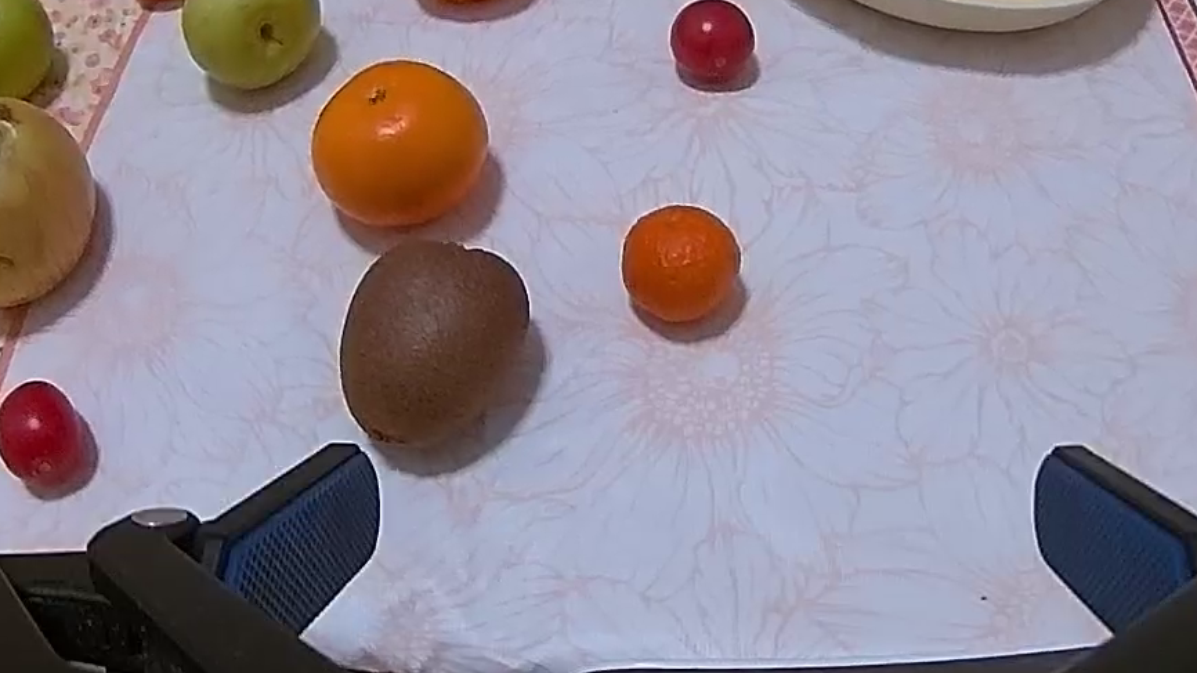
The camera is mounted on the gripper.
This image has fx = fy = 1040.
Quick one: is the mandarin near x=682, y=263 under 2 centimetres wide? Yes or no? no
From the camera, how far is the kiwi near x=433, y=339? about 27 centimetres
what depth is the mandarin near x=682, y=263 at about 31 centimetres
